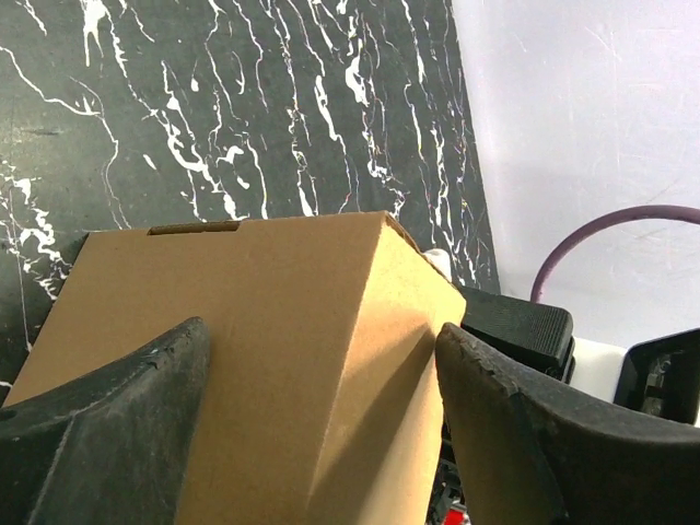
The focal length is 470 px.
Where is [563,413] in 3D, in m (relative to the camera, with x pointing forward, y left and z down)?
(0.075, -0.034, 0.024)

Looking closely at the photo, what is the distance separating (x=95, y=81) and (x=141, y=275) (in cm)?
12.0

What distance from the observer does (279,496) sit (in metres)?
0.109

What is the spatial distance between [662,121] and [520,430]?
0.598 meters

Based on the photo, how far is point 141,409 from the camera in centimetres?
9.1

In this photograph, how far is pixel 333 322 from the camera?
123 millimetres

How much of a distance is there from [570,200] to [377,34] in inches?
14.04

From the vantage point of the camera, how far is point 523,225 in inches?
27.25

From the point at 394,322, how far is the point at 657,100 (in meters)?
0.563

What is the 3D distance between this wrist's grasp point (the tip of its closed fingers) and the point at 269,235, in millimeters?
33

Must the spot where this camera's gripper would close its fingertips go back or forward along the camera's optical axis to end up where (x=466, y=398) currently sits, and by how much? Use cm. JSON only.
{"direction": "back", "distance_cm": 3.5}

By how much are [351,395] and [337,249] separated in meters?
0.040

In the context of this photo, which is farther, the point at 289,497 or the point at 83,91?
the point at 83,91

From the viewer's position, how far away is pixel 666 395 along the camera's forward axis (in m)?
0.173

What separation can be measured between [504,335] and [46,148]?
227 mm

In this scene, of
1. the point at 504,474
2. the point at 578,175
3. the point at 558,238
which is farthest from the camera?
the point at 558,238

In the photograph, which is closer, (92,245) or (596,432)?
(596,432)

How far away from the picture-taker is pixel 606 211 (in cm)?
62.4

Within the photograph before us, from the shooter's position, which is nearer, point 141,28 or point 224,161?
point 141,28

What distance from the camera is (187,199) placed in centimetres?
28.4

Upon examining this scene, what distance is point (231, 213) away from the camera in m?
0.311

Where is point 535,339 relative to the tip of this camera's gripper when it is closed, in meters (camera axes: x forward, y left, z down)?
(0.043, -0.083, 0.012)

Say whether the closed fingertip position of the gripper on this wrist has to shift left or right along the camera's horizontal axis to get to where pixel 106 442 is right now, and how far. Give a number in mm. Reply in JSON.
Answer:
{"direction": "left", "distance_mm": 32}

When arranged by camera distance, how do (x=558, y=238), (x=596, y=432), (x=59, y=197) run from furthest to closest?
(x=558, y=238) → (x=59, y=197) → (x=596, y=432)

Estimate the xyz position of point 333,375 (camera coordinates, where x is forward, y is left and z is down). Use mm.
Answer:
(116, 4, 28)

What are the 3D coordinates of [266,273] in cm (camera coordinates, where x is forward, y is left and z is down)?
(14.7, 2.6, 0.4)

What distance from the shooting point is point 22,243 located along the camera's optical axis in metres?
0.213
